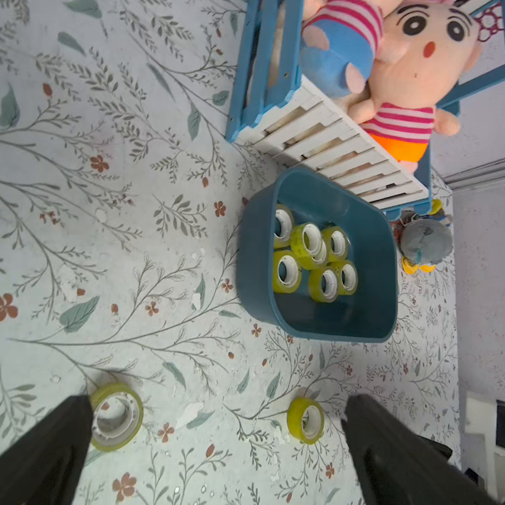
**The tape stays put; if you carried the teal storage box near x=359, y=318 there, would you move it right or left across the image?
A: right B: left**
B

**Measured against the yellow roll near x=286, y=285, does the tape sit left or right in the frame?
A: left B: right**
A

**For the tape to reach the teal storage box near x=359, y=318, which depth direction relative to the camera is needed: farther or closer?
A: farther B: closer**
A

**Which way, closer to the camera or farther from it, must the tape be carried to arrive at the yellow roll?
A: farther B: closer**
A

